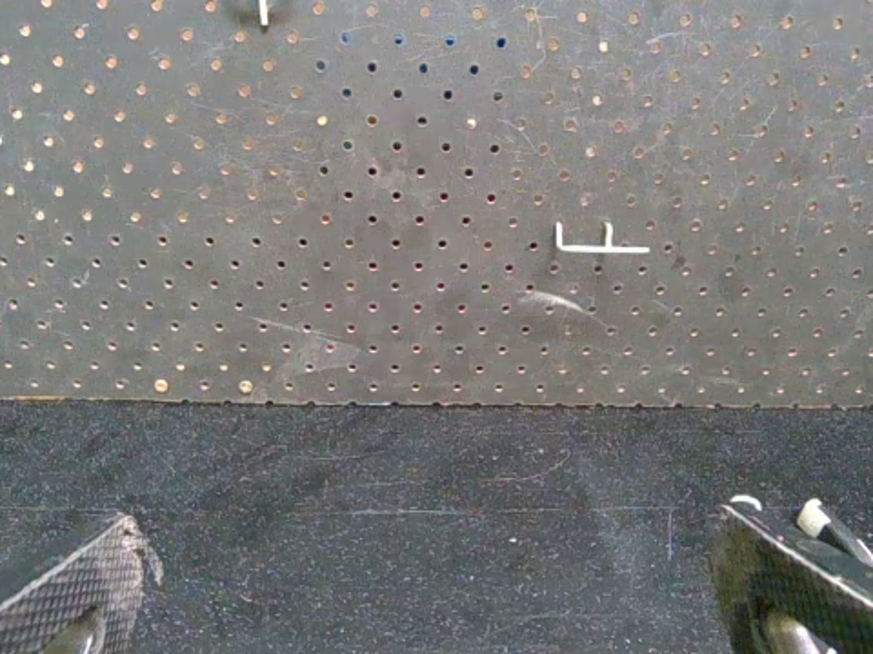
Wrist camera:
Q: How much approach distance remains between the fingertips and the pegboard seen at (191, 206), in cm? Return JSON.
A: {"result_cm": 25.0}
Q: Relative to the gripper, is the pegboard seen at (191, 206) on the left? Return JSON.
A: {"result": true}
